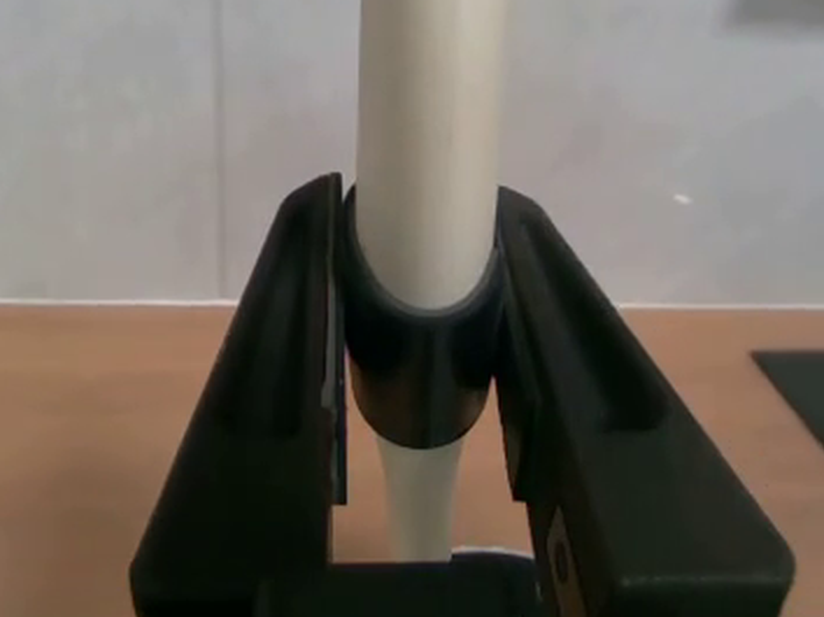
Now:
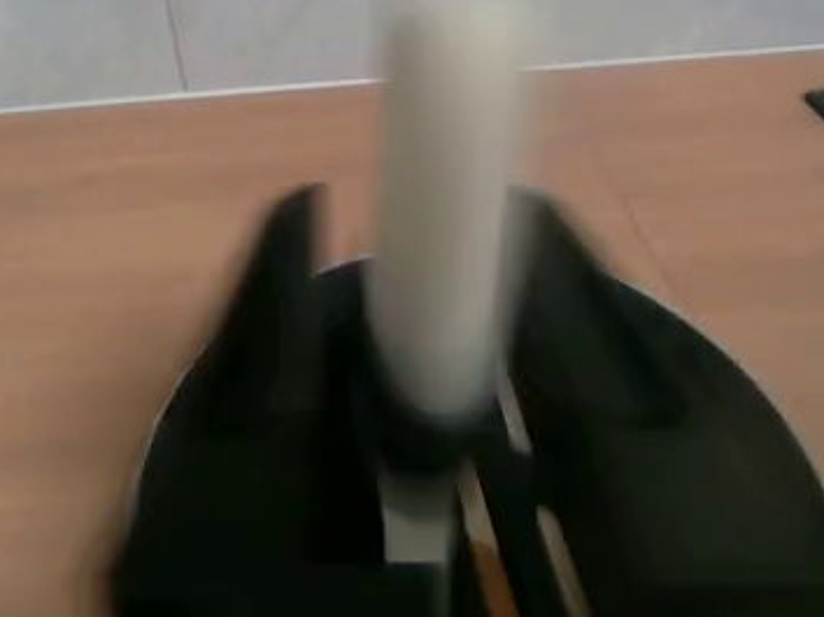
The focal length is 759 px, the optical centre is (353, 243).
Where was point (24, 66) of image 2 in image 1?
[86, 264]
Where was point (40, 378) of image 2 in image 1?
[97, 576]
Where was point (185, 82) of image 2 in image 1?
[223, 290]
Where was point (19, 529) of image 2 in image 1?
out of view
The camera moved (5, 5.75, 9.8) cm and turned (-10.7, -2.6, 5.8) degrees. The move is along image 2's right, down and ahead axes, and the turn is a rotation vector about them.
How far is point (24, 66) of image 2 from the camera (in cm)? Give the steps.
In image 1: (86, 264)
Lens distortion: small
Corrected for the turn = (86, 264) rotated by (10.7, 2.6, -5.8) degrees = (118, 147)
Disparity in x = 118 - 24 = 94 px
Pixels from centre = 118 - 353 = -235 px
Depth = (focal length · move right - pixels from centre · move ahead) / disparity = (759 · 5 - (-235) · 9.8) / 94 = (3795 - (-2303)) / 94 = 6098 / 94 = 64.9 cm
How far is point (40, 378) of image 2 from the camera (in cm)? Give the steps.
In image 1: (97, 576)
Lens distortion: small
Corrected for the turn = (97, 576) rotated by (10.7, 2.6, -5.8) degrees = (175, 435)
Disparity in x = 175 - 40 = 135 px
Pixels from centre = 175 - 353 = -178 px
Depth = (focal length · move right - pixels from centre · move ahead) / disparity = (759 · 5 - (-178) · 9.8) / 135 = (3795 - (-1744.4)) / 135 = 5539.4 / 135 = 41.0 cm
